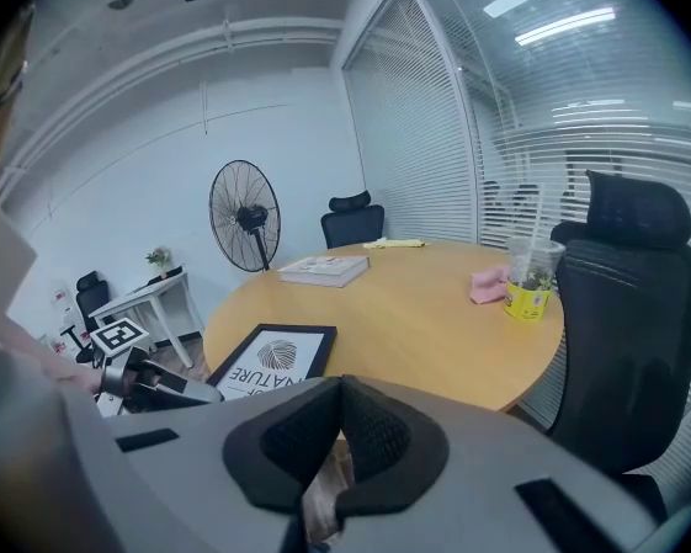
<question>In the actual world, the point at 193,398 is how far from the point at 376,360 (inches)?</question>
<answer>about 8.7 inches</answer>
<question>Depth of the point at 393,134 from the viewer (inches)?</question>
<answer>about 41.1 inches</answer>
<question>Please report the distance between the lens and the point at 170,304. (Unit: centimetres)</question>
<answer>about 150.6 centimetres</answer>
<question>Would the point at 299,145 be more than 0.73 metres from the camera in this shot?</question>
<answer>yes</answer>
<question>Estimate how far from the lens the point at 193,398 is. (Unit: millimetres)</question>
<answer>about 142 millimetres</answer>
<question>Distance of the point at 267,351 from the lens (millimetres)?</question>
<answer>about 264 millimetres</answer>
